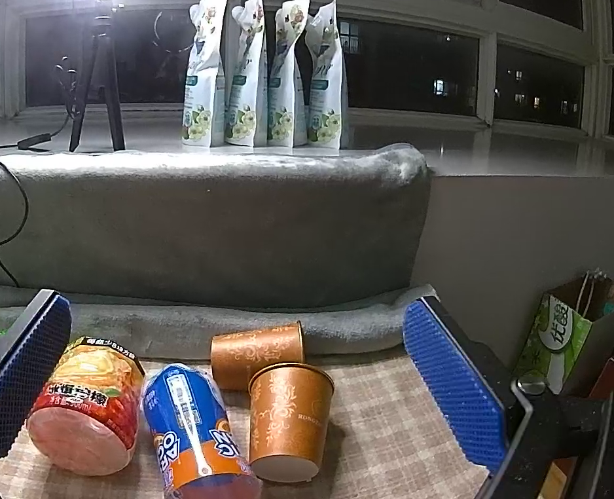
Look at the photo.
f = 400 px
Can you tell if the spot at [247, 39] is closer to the camera than the spot at [415, 92]? Write 1 for yes and 0 for no.

1

How far back from the lens is the spot at [215, 158]? (in millimeters) A rough figure will do. Tell me briefly.

416 millimetres.

Depth ordering question: the spot at [72, 356] in front of the spot at [325, 359] relative to the camera? Write 1 for yes and 0 for no.

1

Work out how far the spot at [415, 92] is from the spot at [97, 183]. (in millimeters) A rough figure will do. Tell me briefly.

~1141 millimetres

I'm wondering how far the spot at [215, 158] is from the spot at [72, 356]. (in millimeters) A rough figure will do. Tell me briefly.

It comes to 250 millimetres.

depth of the spot at [97, 183]
(in millimeters) A rough figure will do. Tell me briefly.

I'd say 369 millimetres.

distance from camera to the spot at [278, 345]? (in millimeters) A rough figure will do. Tell me briefly.

About 356 millimetres.

